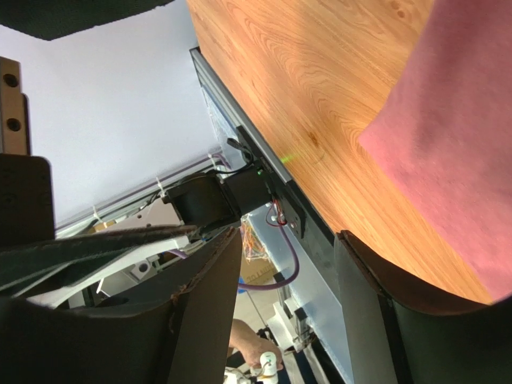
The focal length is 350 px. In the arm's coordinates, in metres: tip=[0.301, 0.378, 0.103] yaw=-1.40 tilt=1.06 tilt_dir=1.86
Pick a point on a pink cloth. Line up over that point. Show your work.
Pink cloth: at (497, 137)
Where the gripper would land: (421, 161)
Gap right in the picture ≈ 0.023 m
Gap up in the picture ≈ 0.037 m
Picture right, in the arm's axes = (cos(yaw), sin(yaw)) = (cos(-1.40), sin(-1.40)) = (0.170, -0.985)
Picture up, in the arm's axes = (-sin(yaw), cos(yaw)) = (0.985, 0.170)
Move = gap right × picture right + gap up × picture up = 0.023 × (0.170, -0.985) + 0.037 × (0.985, 0.170) = (0.040, -0.016) m
Target = tip + move = (0.301, 0.378) + (0.040, -0.016) = (0.341, 0.362) m
Distance to move = √(0.040² + (-0.016)²) = 0.043 m
Lined up to begin with (within 0.02 m)? 0.043 ≥ 0.02, so no
